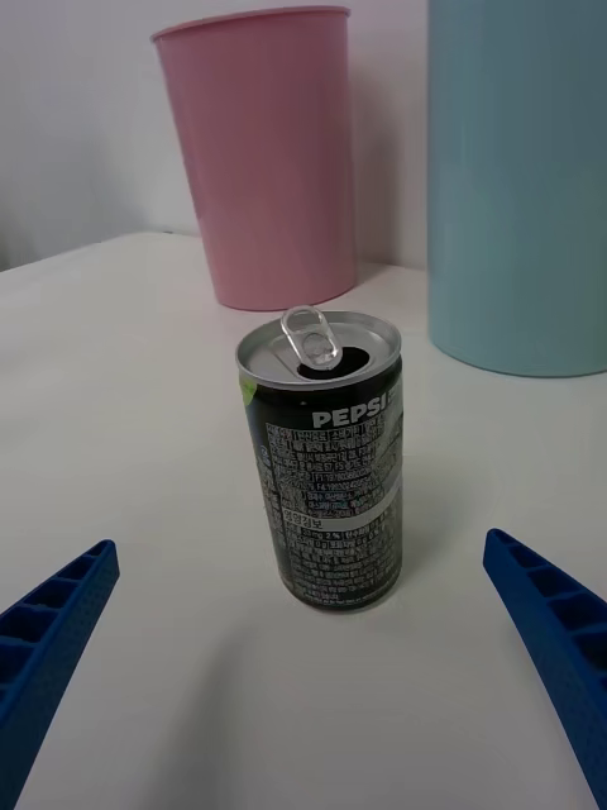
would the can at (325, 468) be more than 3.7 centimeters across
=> yep
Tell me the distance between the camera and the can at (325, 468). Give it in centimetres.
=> It's about 15.1 centimeters away.
